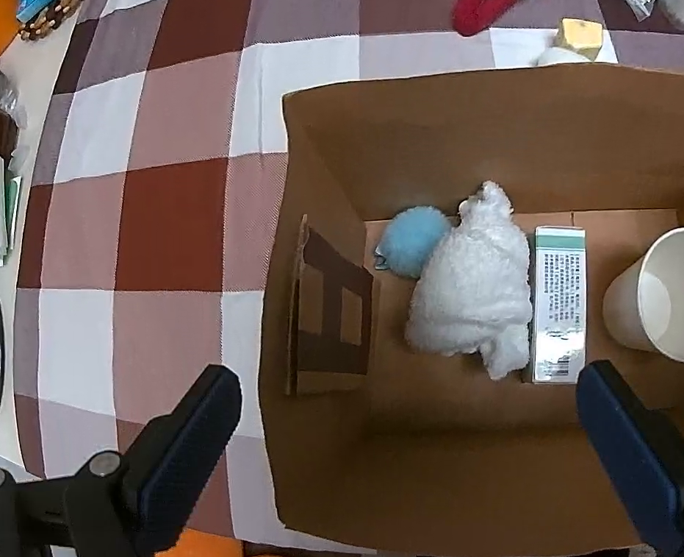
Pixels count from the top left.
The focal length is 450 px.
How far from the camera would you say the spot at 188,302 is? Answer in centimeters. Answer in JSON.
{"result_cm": 33}
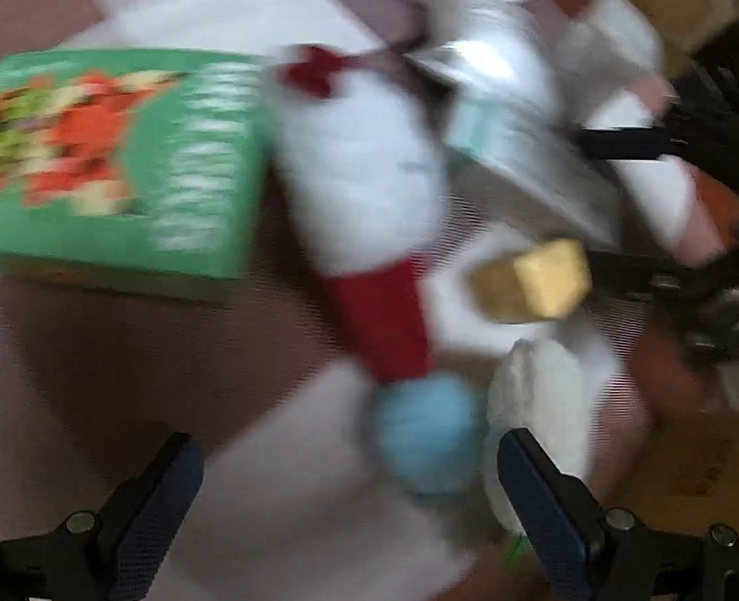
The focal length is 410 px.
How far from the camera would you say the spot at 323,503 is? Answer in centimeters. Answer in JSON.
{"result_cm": 13}
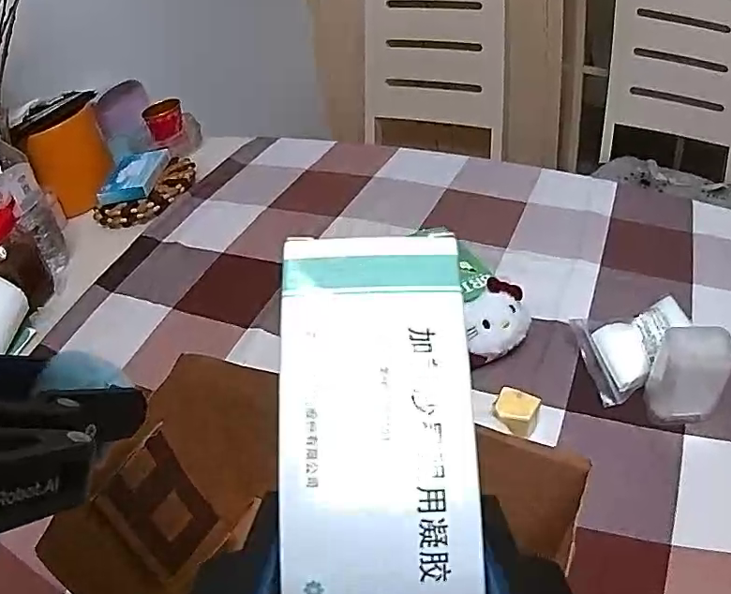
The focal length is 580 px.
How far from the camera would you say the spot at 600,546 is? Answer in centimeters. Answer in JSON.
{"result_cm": 35}
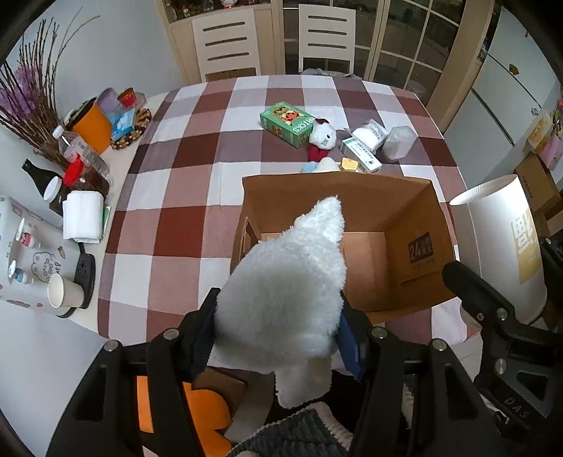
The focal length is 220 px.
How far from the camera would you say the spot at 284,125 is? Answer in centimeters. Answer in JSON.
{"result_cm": 42}
